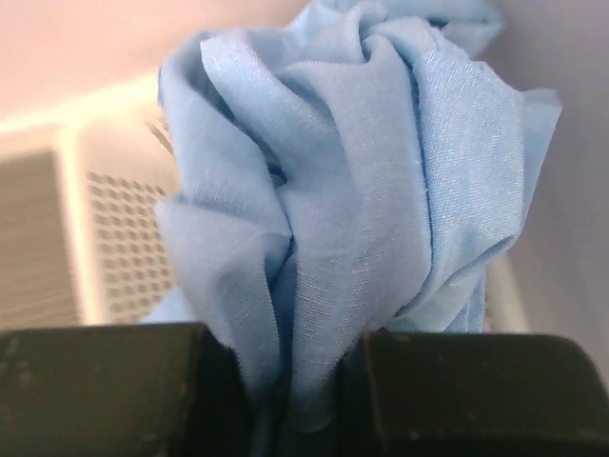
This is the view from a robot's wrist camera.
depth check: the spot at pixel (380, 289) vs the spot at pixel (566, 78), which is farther the spot at pixel (566, 78)
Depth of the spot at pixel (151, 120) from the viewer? ~267 mm
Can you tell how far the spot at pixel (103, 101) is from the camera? ~243 mm
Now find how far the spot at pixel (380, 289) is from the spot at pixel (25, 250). ~390 mm
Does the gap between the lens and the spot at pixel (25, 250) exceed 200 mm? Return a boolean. true
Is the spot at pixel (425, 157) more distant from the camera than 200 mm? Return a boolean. false
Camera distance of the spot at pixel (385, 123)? ~97 mm
